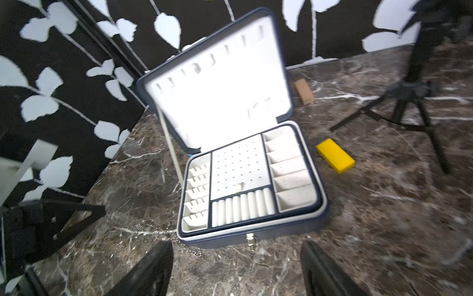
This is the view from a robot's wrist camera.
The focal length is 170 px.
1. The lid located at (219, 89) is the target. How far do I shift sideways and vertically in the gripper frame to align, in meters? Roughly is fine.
The gripper should go 0.03 meters to the left and 0.05 meters up.
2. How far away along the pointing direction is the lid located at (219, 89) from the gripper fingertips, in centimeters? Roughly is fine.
It's 24 centimeters.
